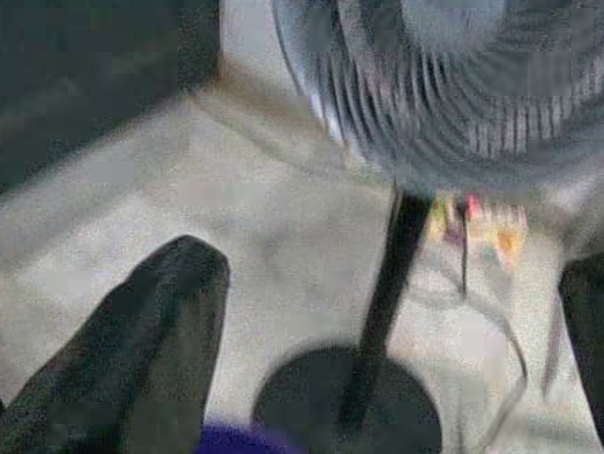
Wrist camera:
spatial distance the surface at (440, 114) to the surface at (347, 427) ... 22 inches.
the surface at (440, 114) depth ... 14 inches.
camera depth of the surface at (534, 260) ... 42 inches.
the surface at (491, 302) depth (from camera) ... 39 inches.
